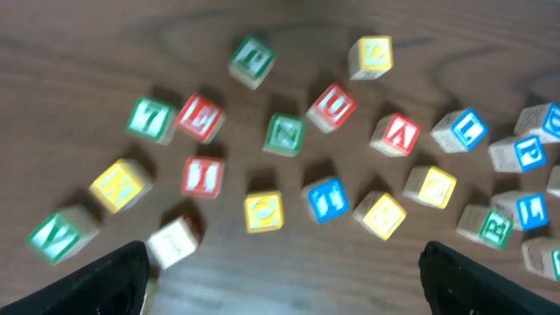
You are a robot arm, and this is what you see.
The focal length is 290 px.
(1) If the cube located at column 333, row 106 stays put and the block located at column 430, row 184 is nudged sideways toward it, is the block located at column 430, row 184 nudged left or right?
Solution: Left.
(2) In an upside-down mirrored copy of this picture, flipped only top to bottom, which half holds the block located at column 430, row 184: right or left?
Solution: Right.
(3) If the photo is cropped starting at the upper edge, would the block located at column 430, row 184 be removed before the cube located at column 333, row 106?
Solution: No.
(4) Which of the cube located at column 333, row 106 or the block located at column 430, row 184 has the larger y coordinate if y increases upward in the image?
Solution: The cube.
